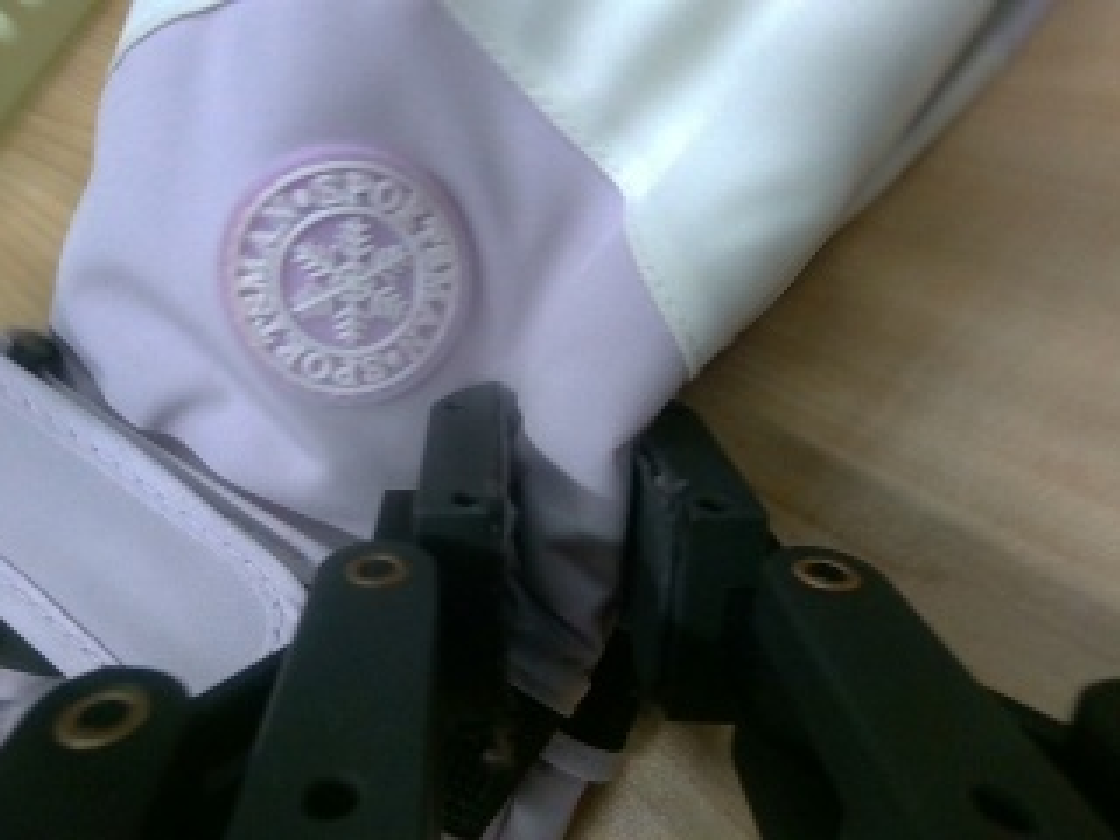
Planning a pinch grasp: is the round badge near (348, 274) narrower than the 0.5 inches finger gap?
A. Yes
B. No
B

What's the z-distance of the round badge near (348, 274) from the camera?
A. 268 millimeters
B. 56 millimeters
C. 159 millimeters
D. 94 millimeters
D

